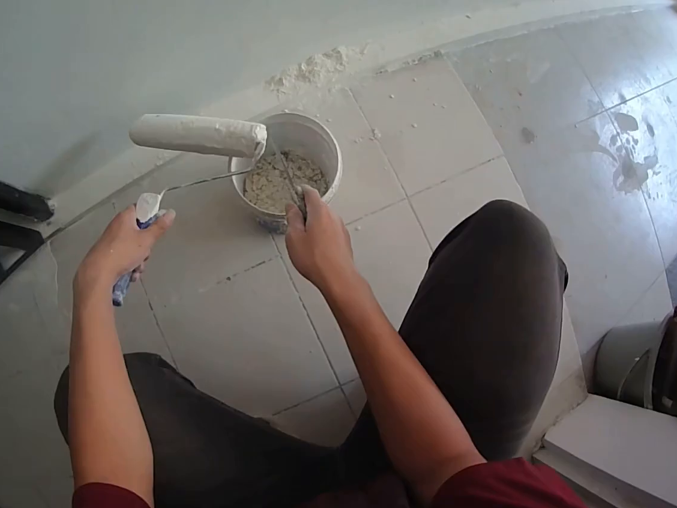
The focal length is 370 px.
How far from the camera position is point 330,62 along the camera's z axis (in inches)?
30.11

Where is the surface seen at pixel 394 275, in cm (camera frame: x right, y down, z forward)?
(11.5, 4.4, 75.2)

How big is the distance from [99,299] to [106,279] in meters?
0.026

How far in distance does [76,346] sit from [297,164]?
561mm

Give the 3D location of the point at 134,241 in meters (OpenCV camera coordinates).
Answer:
(-0.241, -0.014, 0.391)

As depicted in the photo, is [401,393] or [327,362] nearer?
[401,393]

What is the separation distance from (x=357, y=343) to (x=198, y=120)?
40.2 cm

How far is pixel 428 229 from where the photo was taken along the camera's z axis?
30.75 inches

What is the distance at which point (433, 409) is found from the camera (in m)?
0.333

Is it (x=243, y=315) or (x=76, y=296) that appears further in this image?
(x=243, y=315)

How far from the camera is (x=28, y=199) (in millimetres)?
554

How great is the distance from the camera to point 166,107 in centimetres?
66.5

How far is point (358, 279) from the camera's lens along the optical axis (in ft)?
1.327

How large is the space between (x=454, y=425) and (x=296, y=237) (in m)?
0.267

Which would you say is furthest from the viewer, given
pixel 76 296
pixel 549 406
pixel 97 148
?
pixel 549 406

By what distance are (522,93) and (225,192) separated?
87.0cm

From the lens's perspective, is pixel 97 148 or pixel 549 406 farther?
pixel 549 406

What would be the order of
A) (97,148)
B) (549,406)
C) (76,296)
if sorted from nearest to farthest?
(76,296), (97,148), (549,406)

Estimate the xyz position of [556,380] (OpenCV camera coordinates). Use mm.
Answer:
(555, 313, 770)

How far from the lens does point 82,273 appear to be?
337mm

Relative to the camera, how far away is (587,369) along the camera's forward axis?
827mm

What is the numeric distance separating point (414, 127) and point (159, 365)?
71.0cm

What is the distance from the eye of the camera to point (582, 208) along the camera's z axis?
2.766 ft
